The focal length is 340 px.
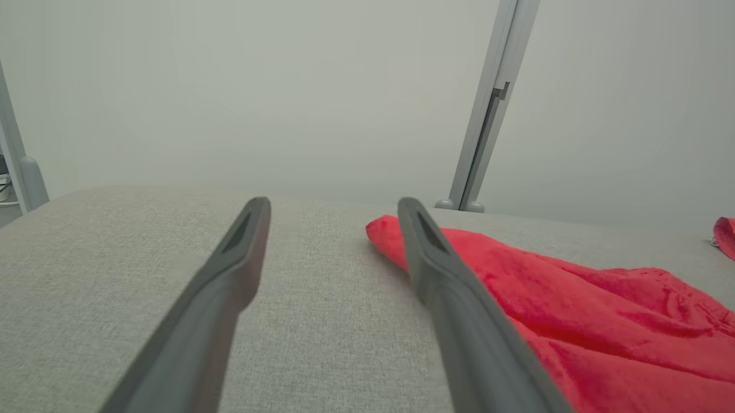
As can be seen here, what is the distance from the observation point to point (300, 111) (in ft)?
2.18

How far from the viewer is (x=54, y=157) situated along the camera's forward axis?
2.345 feet

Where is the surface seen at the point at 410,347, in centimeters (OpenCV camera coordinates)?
(2.9, 9.7, 24.2)

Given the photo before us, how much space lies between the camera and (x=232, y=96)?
2.130 ft

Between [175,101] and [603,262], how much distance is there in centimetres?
75.7

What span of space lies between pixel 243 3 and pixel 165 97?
25.6 cm

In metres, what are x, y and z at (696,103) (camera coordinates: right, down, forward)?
(0.648, -0.203, 0.665)

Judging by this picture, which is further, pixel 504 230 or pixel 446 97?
pixel 446 97

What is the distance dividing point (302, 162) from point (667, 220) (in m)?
0.84

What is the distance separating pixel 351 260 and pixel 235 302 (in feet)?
0.82

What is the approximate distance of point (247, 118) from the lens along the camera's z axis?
672 millimetres

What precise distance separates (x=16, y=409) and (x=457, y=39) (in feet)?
2.31

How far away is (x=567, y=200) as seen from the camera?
0.78m

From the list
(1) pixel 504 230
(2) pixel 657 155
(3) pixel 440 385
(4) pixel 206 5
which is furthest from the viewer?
(2) pixel 657 155

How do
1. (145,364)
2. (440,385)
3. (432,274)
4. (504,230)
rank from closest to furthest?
(145,364) < (432,274) < (440,385) < (504,230)

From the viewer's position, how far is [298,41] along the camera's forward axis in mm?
601

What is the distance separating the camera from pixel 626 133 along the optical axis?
2.288ft

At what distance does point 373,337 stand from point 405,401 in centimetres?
4.7

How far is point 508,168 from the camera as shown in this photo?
737mm

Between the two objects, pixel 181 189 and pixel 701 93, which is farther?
pixel 701 93

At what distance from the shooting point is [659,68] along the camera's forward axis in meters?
0.63

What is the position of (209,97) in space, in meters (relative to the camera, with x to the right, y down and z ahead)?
(-0.323, -0.225, 0.649)

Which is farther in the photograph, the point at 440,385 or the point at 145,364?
the point at 440,385
